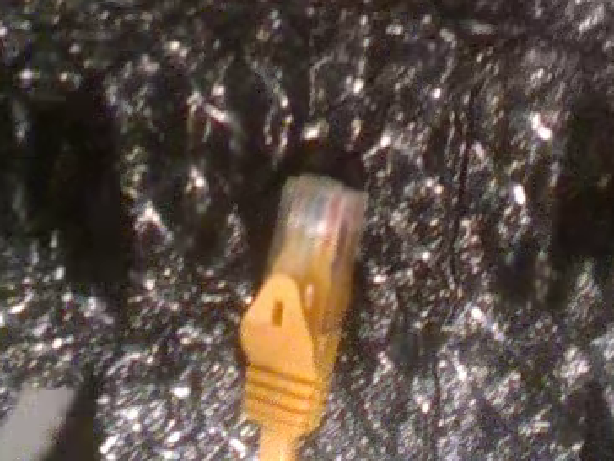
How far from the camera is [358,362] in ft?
0.541

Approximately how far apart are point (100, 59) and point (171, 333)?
0.044 m

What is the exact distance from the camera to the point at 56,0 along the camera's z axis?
0.451 feet

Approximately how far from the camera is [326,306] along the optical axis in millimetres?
148

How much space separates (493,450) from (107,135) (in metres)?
0.081

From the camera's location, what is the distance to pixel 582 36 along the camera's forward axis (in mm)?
142

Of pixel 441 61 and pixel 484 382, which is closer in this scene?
pixel 441 61

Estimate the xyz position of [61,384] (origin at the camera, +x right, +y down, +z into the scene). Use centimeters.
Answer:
(-3.8, 2.4, 16.3)

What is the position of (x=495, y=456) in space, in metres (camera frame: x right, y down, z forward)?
(0.031, 0.037, 0.173)

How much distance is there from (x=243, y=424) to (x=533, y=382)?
0.155 feet

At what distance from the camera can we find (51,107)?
0.473ft

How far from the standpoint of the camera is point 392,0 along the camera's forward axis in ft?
0.456

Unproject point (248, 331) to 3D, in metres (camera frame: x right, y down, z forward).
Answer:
(-0.008, 0.014, 0.148)

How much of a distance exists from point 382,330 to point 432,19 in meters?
0.050

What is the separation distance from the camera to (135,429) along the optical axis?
0.168m

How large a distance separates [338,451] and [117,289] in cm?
4.6

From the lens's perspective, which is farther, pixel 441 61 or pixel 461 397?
pixel 461 397

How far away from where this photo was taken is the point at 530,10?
0.140 m

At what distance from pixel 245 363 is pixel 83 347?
0.082 ft

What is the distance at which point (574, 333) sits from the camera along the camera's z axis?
163 mm
